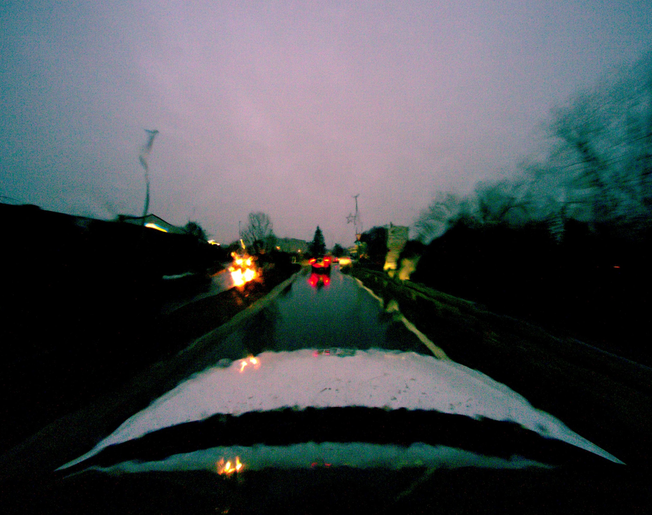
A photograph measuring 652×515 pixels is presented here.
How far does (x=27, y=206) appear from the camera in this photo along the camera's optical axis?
981 cm

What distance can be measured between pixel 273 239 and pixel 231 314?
609 cm

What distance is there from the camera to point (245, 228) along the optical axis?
11.8 meters

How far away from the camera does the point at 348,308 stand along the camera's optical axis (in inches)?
1077

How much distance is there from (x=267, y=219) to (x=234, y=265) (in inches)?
704

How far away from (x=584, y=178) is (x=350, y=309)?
2178 centimetres

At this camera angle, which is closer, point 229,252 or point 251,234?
point 251,234

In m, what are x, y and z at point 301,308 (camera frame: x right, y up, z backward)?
(-0.72, -1.44, -7.28)

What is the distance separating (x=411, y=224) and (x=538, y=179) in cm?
831

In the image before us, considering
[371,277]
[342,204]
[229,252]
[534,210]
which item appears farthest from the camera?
[229,252]

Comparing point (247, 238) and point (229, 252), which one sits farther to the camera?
point (229, 252)

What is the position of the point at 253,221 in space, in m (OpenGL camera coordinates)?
(-3.36, 1.65, -11.68)

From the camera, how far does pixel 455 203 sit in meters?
13.4

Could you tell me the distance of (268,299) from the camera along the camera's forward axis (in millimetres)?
8547

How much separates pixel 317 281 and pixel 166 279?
20733 millimetres

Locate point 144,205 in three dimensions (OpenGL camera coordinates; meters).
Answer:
(-9.58, 2.69, -13.50)

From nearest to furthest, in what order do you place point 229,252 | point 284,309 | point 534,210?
point 284,309
point 534,210
point 229,252

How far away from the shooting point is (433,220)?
1548 centimetres

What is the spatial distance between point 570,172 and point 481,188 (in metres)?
7.27

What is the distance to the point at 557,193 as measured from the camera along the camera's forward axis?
305 inches

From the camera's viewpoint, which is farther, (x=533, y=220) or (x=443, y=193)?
(x=443, y=193)

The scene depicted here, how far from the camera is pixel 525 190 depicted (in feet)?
24.5

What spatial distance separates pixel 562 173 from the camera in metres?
7.17
